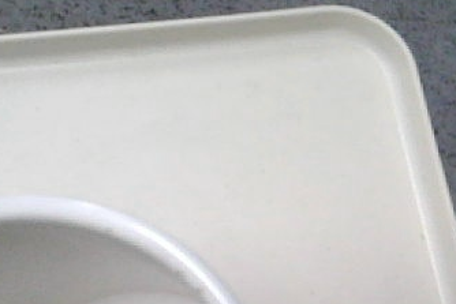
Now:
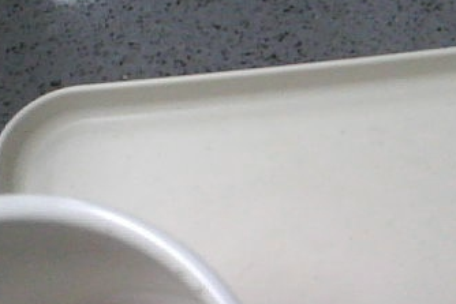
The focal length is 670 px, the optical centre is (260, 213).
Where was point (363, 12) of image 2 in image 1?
out of view
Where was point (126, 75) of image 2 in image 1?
[1, 29]
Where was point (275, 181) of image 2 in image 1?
[155, 134]
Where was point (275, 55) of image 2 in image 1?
[153, 10]
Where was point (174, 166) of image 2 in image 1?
[54, 121]
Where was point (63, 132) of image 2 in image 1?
out of view
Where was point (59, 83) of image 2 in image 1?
out of view
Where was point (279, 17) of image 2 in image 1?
out of view
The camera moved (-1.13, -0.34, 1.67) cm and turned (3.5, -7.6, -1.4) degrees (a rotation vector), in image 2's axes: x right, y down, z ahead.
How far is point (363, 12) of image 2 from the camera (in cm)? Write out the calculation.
Match in image 1: out of view, so can't triangulate
Depth ≈ 29.4 cm
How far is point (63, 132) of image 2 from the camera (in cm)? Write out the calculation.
Match in image 1: out of view, so can't triangulate
Depth ≈ 27.5 cm
